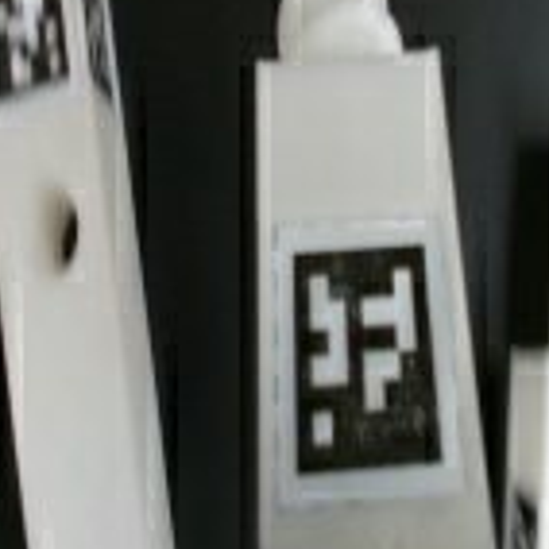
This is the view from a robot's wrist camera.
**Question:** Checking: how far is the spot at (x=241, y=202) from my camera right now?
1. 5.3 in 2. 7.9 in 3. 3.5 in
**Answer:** 2

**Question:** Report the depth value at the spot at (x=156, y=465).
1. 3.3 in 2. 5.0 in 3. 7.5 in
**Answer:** 3

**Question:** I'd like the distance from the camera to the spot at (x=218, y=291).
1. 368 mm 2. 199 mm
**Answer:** 2

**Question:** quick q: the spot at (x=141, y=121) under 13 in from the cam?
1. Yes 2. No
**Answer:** 1

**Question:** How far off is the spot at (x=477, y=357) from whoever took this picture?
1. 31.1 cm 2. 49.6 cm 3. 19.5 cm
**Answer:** 3

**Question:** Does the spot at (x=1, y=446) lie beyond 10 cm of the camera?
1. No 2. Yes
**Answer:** 2

